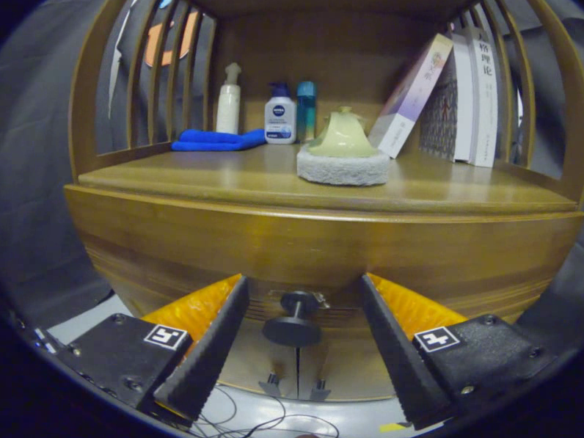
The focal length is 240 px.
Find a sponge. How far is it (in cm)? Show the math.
Position in the image: (326, 169)
Edge pixels: (297, 164), (388, 170)
Apparent span = √((388 - 297)² + (170 - 164)²) = 91 px
Actual span ≈ 6.8 cm
Depth = focal length × actual span / apparent span = 240 × 6.8 / 91 = 17.9 cm
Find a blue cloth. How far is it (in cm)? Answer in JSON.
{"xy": [196, 140], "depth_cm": 35.4}
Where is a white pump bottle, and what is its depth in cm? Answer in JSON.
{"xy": [228, 102], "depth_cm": 42.8}
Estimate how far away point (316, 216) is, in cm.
13.4
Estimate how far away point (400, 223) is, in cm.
13.1
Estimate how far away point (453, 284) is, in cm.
14.3
